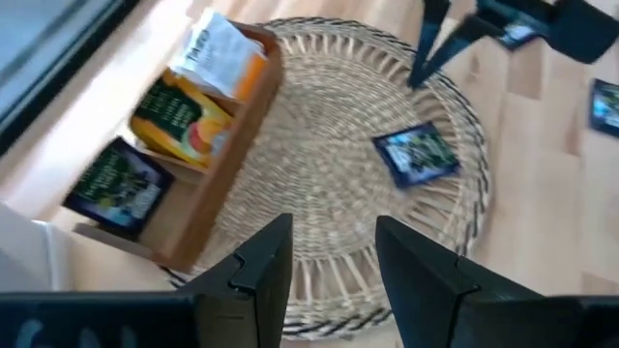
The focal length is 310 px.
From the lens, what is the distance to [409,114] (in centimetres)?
34.6

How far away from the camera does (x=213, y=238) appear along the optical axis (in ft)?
0.93

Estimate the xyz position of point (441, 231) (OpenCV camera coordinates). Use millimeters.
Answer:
(121, 50, 291)

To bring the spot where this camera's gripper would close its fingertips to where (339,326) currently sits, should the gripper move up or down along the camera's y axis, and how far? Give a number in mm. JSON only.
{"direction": "down", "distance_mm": 102}

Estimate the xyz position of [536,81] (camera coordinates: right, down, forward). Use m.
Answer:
(0.272, -0.117, 0.376)

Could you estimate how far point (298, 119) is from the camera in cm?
34.2

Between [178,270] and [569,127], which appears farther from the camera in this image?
[569,127]

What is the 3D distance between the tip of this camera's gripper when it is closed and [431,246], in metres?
0.04

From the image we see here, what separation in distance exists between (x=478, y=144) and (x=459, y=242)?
4.39 inches

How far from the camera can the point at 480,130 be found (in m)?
0.34

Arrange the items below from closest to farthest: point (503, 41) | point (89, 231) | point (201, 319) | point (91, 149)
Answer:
point (201, 319) → point (89, 231) → point (91, 149) → point (503, 41)

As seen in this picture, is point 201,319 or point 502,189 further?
point 502,189

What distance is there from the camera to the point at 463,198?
30.6 centimetres

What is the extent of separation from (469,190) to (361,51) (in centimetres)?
21.0

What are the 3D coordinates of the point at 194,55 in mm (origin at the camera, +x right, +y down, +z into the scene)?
(-104, -109, 277)

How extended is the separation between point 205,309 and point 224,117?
286mm

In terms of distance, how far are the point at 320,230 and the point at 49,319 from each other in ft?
0.85

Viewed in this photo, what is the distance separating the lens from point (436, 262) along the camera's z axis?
2.82 inches

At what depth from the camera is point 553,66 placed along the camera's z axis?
38.6 centimetres

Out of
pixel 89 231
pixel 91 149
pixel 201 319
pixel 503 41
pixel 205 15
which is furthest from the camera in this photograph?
pixel 503 41

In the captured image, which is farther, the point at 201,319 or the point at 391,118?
the point at 391,118

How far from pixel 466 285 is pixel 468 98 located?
0.35m

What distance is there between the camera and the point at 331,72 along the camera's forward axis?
0.37 meters

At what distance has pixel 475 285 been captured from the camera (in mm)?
61

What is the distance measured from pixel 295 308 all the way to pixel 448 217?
0.17m

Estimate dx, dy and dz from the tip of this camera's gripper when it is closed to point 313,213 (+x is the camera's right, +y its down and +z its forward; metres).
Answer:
(-0.008, 0.014, 0.186)

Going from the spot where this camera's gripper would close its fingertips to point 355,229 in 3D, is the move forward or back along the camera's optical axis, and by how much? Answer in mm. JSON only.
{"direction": "forward", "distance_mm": 180}
